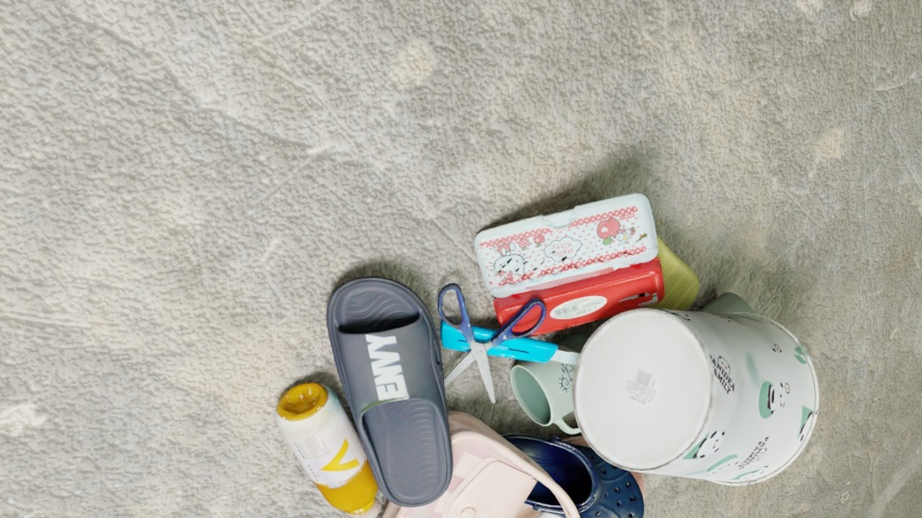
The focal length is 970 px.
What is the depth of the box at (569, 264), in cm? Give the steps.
Opposite edges: (486, 286), (659, 243)
Physical size ≈ 20.3 cm
Apparent size = √((659 - 486)² + (286 - 243)²) = 178 px
Depth = focal length × physical size / apparent size = 970 × 20.3 / 178 = 110.6 cm
